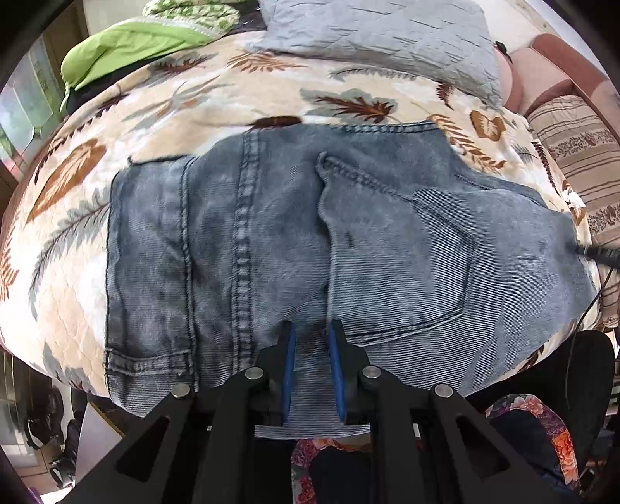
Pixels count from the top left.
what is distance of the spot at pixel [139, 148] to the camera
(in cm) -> 19.1 centimetres
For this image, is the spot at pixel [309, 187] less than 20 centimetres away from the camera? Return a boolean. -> true
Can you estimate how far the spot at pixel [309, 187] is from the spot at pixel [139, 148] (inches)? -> 8.4 inches
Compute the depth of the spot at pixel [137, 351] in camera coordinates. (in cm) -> 11.3 centimetres
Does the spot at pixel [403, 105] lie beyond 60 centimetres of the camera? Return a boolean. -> false
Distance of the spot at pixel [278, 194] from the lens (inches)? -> 5.3 inches
